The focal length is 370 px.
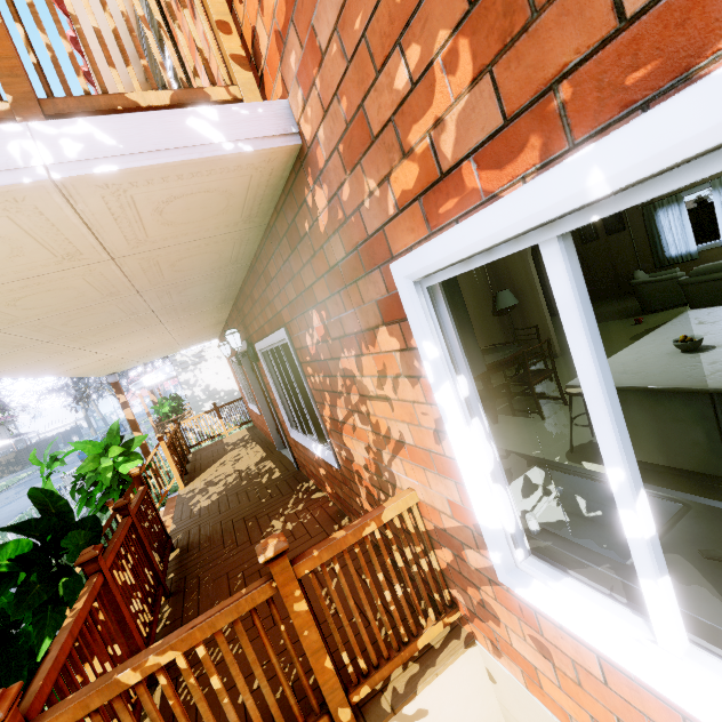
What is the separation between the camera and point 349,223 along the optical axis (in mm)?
1610

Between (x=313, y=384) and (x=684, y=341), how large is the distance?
3.03 metres

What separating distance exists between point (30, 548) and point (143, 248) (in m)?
2.44

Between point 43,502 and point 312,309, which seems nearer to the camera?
point 312,309

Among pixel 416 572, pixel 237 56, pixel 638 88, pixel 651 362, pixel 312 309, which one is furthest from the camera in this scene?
pixel 651 362

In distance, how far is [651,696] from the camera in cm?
108

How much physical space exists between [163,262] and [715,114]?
2.87m

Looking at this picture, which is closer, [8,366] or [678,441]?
[678,441]

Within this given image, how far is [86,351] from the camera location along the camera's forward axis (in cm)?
501

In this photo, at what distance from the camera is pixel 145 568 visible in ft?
11.3

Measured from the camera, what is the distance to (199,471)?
8.09m

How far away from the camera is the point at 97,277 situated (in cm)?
244

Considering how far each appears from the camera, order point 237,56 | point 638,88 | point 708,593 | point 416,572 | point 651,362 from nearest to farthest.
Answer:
point 638,88 < point 708,593 < point 237,56 < point 416,572 < point 651,362

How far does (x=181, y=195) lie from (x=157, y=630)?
3603mm

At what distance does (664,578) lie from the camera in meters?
0.94

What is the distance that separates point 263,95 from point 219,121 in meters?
0.50

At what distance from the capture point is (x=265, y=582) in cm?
174

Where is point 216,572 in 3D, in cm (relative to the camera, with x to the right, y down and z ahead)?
(-149, 219, 378)

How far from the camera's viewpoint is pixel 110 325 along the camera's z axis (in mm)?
3967

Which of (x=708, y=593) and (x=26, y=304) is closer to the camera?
(x=708, y=593)

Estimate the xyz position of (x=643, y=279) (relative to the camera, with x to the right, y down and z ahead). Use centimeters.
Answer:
(558, -162, 720)

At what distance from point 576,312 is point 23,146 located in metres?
1.87

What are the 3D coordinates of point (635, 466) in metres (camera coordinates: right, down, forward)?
(0.69, 0.26, 0.91)
